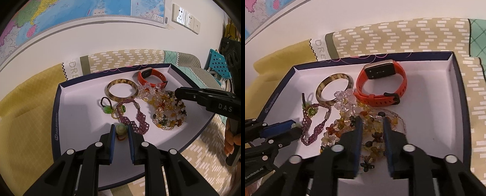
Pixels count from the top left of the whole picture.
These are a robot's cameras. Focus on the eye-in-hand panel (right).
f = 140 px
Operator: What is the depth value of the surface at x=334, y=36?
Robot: Maybe 10.7in.
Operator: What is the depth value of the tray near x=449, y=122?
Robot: Maybe 5.0in.
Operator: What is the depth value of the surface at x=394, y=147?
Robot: Maybe 3.2in.
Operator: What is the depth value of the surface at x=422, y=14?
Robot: Maybe 7.9in.
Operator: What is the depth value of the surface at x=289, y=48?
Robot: Maybe 13.7in.
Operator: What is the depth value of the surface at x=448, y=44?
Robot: Maybe 8.0in.
